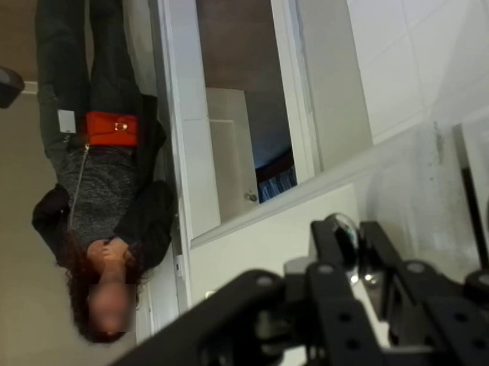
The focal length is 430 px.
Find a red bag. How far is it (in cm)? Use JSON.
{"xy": [111, 128], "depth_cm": 163.3}
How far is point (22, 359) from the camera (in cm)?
252.6
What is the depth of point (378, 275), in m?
0.14
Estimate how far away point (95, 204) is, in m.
1.62
